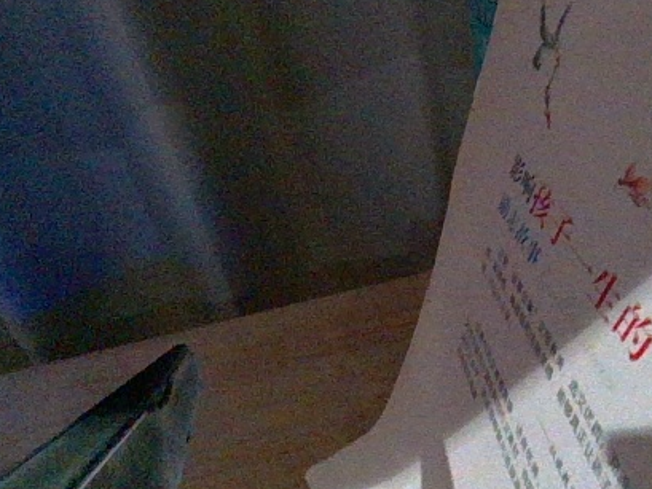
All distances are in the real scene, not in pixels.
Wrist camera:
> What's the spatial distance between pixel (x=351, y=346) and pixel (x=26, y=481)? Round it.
24 centimetres
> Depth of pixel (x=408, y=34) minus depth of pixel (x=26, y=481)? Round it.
30 centimetres
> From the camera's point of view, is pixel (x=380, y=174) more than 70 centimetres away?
no
